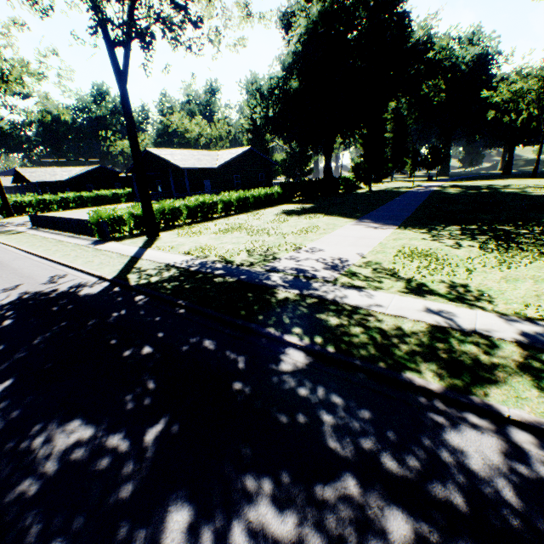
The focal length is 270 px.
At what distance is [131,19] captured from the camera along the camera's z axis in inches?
521

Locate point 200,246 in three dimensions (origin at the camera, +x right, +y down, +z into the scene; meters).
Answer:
(-3.78, -1.32, 14.30)

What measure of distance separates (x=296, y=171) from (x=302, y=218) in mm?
51495

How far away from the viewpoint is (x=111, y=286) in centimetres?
958

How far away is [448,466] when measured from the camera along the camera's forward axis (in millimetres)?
3238

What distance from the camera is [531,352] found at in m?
4.88

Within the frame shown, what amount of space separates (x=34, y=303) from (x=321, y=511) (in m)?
9.90

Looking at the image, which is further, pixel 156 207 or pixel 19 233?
pixel 19 233

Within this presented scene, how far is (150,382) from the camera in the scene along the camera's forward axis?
4.87 meters

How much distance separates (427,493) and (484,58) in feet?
281

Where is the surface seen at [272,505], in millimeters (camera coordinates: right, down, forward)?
(5, 2533, 2953)

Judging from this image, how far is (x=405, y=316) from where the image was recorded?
20.7ft

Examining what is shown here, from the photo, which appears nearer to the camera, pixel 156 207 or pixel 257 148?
pixel 156 207

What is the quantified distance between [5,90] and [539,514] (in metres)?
54.1

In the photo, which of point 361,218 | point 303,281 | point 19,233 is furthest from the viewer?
point 19,233

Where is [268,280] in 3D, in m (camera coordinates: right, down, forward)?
(-0.13, 0.27, 9.00)

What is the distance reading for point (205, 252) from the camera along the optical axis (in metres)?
13.0

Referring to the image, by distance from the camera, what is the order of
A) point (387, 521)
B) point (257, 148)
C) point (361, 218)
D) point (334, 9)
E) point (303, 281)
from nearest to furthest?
1. point (387, 521)
2. point (303, 281)
3. point (361, 218)
4. point (334, 9)
5. point (257, 148)

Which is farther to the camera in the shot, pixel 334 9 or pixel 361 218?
pixel 334 9

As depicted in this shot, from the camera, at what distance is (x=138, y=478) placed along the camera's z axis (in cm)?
331

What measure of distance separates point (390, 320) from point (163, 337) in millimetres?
5222

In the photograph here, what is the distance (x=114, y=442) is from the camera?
12.4ft

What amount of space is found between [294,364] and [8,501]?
4.11m
